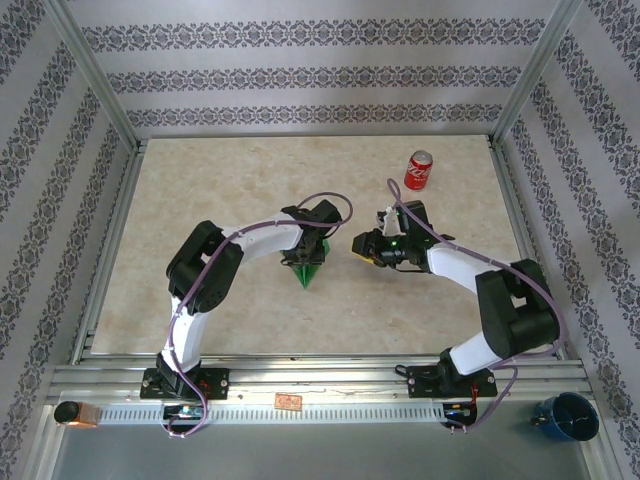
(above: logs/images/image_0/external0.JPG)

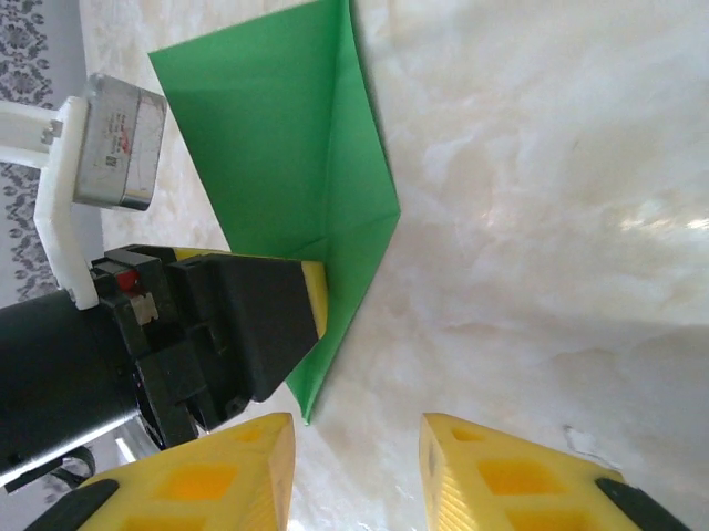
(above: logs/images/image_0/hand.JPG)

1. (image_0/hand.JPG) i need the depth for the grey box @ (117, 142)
approximately 15.2 cm
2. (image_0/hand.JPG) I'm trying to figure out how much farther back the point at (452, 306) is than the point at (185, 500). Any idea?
approximately 9.9 cm
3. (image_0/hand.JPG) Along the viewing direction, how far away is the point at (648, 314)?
approximately 11.2 cm
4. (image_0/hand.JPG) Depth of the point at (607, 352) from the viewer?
approximately 12.1 cm
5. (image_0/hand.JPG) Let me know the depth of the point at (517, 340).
approximately 14.2 cm
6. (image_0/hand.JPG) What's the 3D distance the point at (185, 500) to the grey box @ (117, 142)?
approximately 13.3 cm
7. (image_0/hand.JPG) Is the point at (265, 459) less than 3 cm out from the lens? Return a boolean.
false
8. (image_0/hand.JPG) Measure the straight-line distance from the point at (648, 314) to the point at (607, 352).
approximately 1.5 cm
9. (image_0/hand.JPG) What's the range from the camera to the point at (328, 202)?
approximately 20.5 cm
